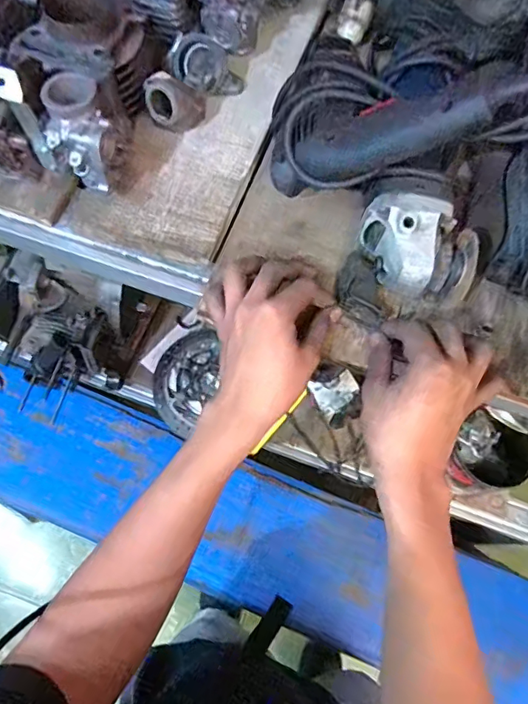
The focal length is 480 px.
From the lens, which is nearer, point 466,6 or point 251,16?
point 251,16

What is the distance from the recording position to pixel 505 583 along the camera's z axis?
0.96m

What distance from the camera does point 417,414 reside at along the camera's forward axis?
358mm

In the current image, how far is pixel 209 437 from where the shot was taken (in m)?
0.38

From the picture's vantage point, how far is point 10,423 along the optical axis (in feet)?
3.14

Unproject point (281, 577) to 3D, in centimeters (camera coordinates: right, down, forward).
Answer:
(3.2, 43.8, 90.6)

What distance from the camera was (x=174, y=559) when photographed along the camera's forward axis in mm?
367

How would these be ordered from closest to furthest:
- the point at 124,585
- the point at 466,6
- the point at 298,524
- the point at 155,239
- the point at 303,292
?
1. the point at 124,585
2. the point at 303,292
3. the point at 155,239
4. the point at 466,6
5. the point at 298,524

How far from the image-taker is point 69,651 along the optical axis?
32.9cm

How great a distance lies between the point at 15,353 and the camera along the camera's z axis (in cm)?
99.9

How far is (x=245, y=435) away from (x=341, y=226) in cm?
23.9

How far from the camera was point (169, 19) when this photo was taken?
0.52 meters

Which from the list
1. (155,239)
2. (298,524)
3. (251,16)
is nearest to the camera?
(155,239)

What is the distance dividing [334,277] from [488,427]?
553 millimetres

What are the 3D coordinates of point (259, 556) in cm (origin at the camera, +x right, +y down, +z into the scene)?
(-1.0, 40.5, 92.8)

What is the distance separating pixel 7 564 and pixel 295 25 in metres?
1.48

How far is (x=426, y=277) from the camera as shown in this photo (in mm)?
410

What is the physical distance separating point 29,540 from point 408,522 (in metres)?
1.38

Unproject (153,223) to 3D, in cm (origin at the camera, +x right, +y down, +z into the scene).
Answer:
(-10.7, -12.3, 47.0)

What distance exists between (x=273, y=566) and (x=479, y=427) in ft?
1.52

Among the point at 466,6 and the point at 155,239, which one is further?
the point at 466,6

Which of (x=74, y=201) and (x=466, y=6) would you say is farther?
(x=466, y=6)

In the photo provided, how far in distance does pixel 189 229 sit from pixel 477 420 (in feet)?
2.13
